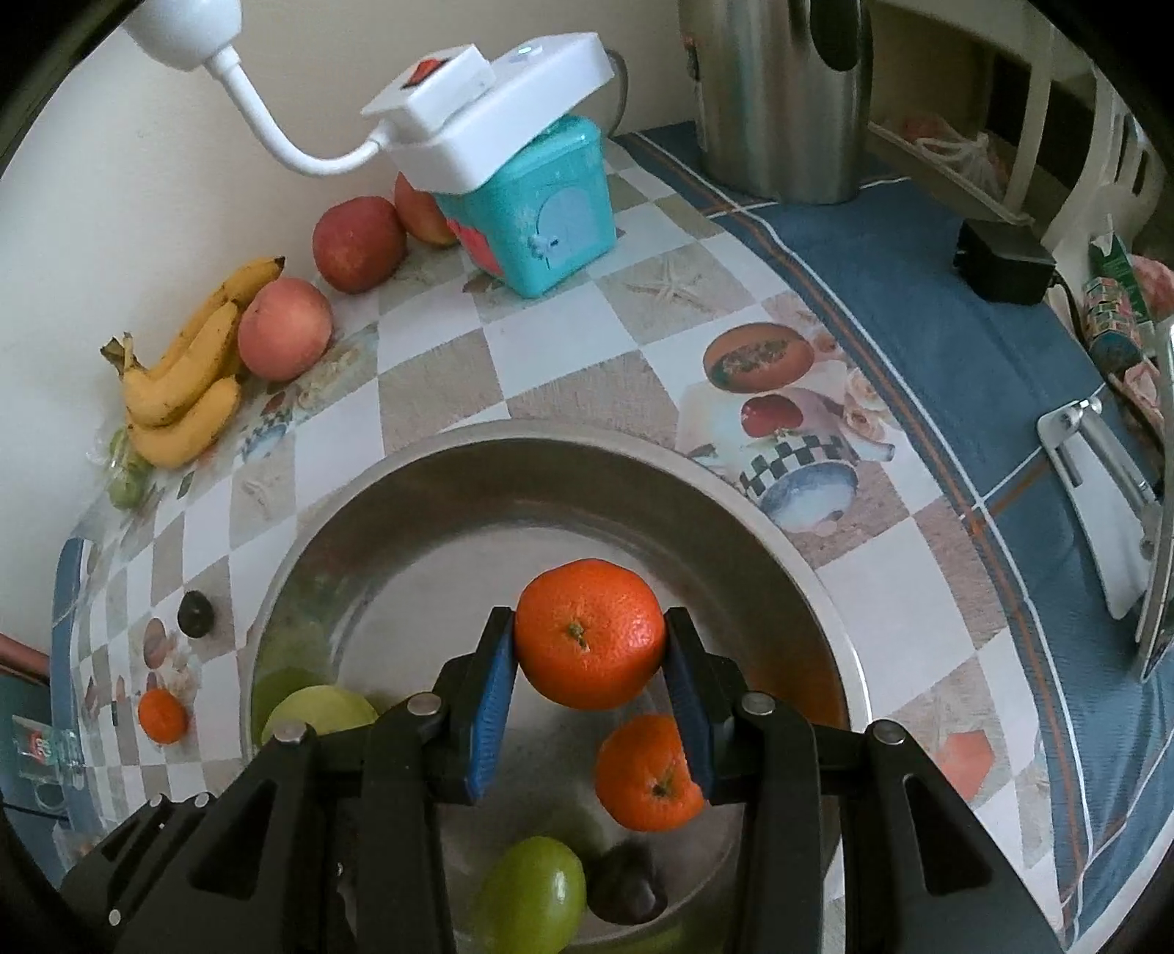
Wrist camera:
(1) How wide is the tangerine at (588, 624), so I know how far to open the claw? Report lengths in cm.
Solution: 3.8
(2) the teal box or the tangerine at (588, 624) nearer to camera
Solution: tangerine
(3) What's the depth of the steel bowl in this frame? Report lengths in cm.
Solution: 17.9
